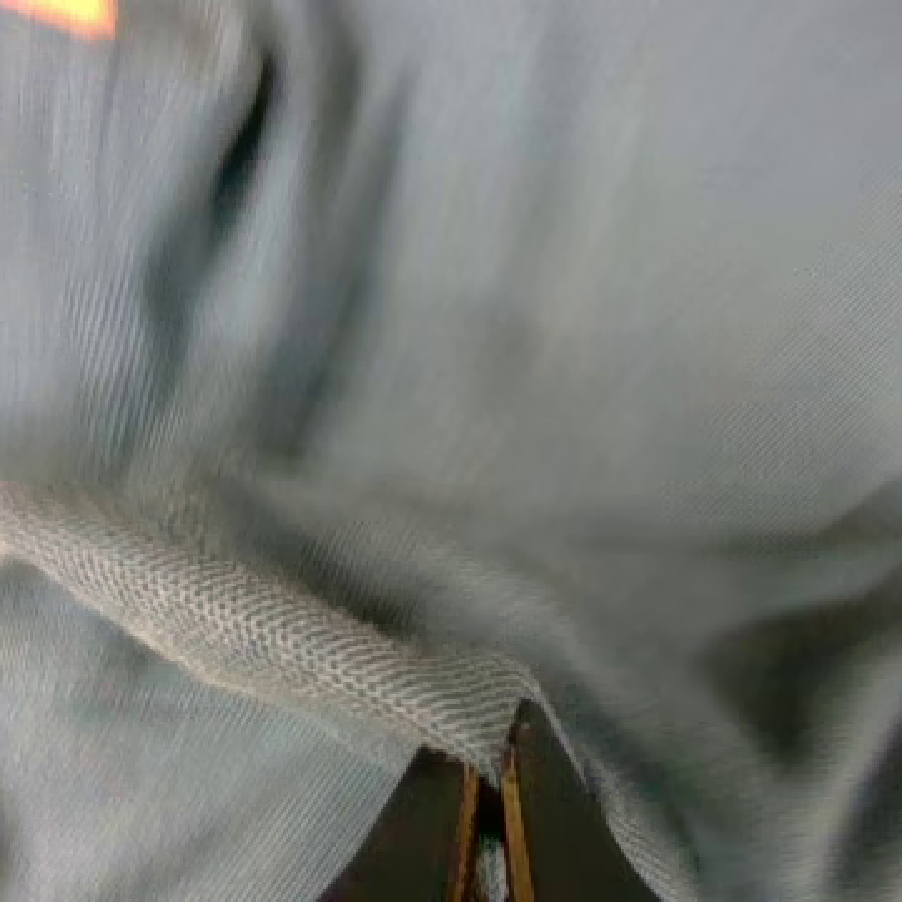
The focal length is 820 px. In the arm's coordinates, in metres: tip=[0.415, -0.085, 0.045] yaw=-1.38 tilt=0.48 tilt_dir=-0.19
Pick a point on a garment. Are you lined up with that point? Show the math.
Garment: at (357, 372)
Spot straight below the gripper: (435, 628)
Error right in the image ≈ -0.014 m
Error up in the image ≈ 0.048 m
Image right, in the arm's axes = (cos(yaw), sin(yaw)) = (cos(-1.38), sin(-1.38)) = (0.190, -0.982)
Image up, in the arm's axes = (-sin(yaw), cos(yaw)) = (0.982, 0.190)
Move = error right × image right + error up × image up = -0.014 × (0.190, -0.982) + 0.048 × (0.982, 0.190) = (0.044, 0.023) m
Goal = tip + move = (0.415, -0.085) + (0.044, 0.023) = (0.459, -0.062) m
Distance to move = √(0.044² + 0.023²) = 0.050 m
Lined up (within 0.02 m)? 0.050 ≥ 0.02, so no
